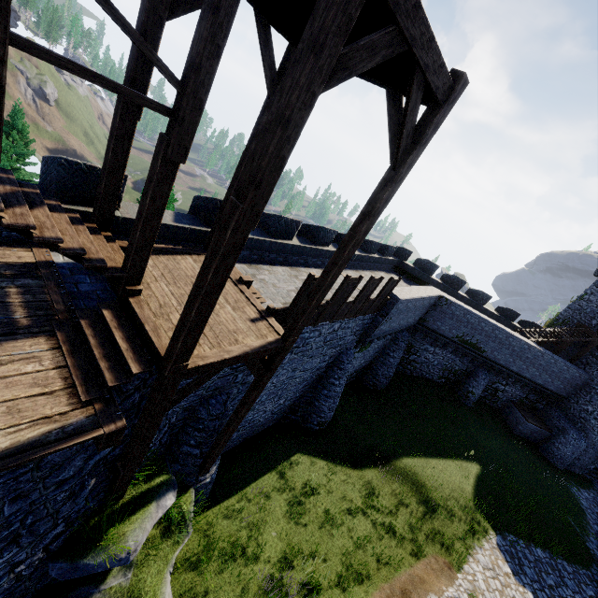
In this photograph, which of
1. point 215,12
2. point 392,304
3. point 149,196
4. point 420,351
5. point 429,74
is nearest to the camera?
point 215,12

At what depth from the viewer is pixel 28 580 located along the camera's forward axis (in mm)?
5664

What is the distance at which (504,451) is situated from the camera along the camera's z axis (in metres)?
21.6

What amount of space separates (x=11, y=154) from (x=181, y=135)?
144 ft

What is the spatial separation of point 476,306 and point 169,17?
2786 cm

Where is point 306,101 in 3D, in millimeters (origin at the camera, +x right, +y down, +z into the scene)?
(74, -2096, 3172)

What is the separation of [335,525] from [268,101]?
15.2m

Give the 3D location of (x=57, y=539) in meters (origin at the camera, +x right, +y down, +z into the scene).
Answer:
(-4.66, 4.64, 5.77)

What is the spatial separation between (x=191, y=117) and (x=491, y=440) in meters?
27.2

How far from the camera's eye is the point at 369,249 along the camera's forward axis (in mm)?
18922

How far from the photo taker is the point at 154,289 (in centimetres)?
645

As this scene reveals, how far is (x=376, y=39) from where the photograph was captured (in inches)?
132

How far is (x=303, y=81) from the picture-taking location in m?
3.01

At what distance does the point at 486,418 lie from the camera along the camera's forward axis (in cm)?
2464

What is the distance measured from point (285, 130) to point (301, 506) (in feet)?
46.4

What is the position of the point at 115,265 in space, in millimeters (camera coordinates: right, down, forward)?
(-3435, -621, 5594)

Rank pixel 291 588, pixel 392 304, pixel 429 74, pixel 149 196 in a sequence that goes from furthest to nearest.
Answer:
1. pixel 392 304
2. pixel 291 588
3. pixel 149 196
4. pixel 429 74

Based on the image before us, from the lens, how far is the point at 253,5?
566cm

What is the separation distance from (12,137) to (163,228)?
39.4m

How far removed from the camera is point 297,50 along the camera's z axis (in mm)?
3000

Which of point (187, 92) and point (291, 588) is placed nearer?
point (187, 92)

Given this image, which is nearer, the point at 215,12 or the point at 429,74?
the point at 215,12
